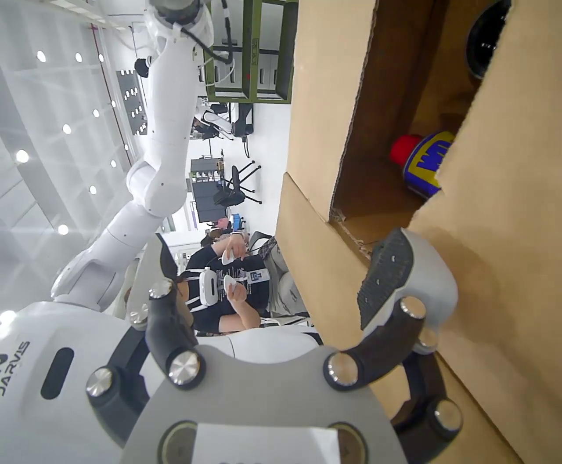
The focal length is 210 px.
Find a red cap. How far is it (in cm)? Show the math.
Location: (403, 148)
Endpoints: (394, 161), (412, 134)
Size in pixels = sqrt((412 - 394)^2 + (161 - 134)^2) = 32 px
Real size: about 3.3 cm
Distance = focal length * real size / size in pixels = 210 * 3.3 / 32 = 21.7 cm
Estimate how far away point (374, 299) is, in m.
0.084
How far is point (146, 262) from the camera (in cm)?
9.7
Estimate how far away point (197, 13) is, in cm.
26.0
